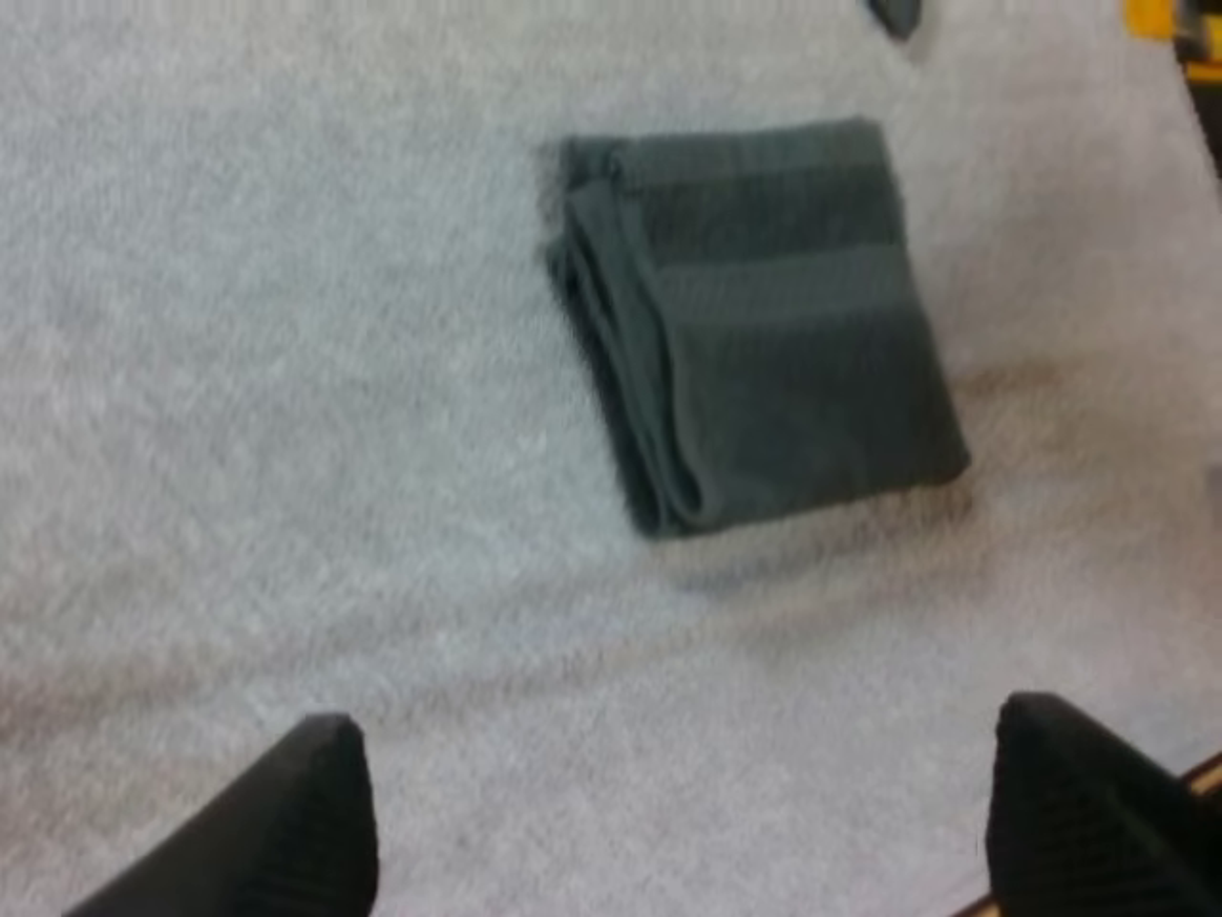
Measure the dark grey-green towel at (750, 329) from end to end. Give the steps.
True size: about 14.9 cm
Opposite edges: (699, 136), (799, 510)
Apparent size = sqrt((799 - 699)^2 + (510 - 136)^2) = 387 px
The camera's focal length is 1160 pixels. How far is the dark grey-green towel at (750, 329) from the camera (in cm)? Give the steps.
Depth = focal length * true size / apparent size = 1160 * 14.9 / 387 = 44.7 cm
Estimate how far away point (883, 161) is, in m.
0.486
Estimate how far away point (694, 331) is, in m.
0.432
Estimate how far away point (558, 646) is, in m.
0.388
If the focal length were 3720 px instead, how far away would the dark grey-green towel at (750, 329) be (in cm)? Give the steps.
Depth = focal length * true size / apparent size = 3720 * 14.9 / 387 = 143.2 cm
